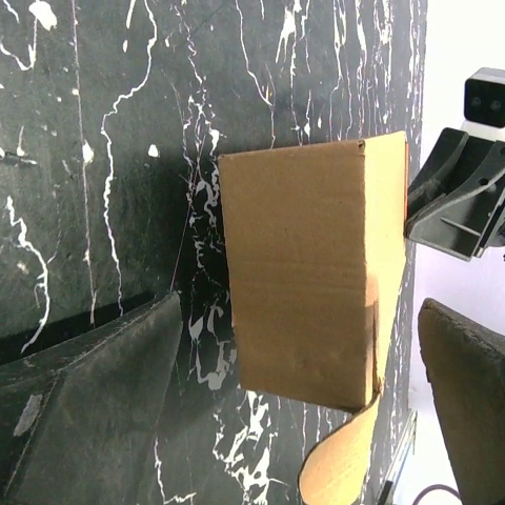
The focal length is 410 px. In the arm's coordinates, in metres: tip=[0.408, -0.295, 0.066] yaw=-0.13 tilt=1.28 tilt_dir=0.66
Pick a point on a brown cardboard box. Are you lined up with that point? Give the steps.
Brown cardboard box: pixel (315, 213)
Spot straight below the gripper: (296, 307)
Error right in the image ≈ -0.008 m, ignoring height (the point only appears right of the landing spot because of the viewpoint)
Error up in the image ≈ 0.034 m
Image right, in the arm's axes = (cos(yaw), sin(yaw)) = (cos(-0.13), sin(-0.13)) = (0.992, -0.130)
Image up, in the arm's axes = (-sin(yaw), cos(yaw)) = (0.130, 0.992)
Move = error right · image right + error up · image up = -0.008 · (0.992, -0.130) + 0.034 · (0.130, 0.992) = (-0.004, 0.035) m
Target = tip + move = (0.408, -0.295) + (-0.004, 0.035) = (0.404, -0.260) m
Distance to move = √((-0.004)² + 0.035²) = 0.035 m
Lined up (within 0.02 m)? 0.035 ≥ 0.02, so no
